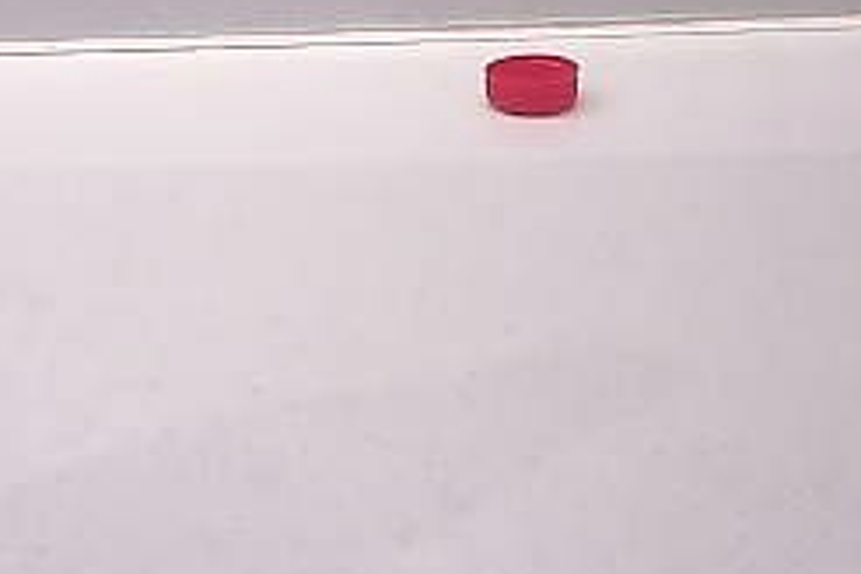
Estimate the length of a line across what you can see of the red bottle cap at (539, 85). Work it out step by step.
True size ~ 3.1 cm
Endpoints: (488, 85), (575, 85)
Size in pixels = 575 - 488 = 87 px
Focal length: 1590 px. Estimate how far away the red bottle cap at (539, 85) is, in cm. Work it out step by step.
Depth = focal length * true size / size in pixels = 1590 * 3.1 / 87 = 56.7 cm
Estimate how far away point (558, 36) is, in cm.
64.5
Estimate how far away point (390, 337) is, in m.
0.419
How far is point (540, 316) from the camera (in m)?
0.425
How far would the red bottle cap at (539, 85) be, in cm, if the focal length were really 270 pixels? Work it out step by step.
Depth = focal length * true size / size in pixels = 270 * 3.1 / 87 = 9.6 cm
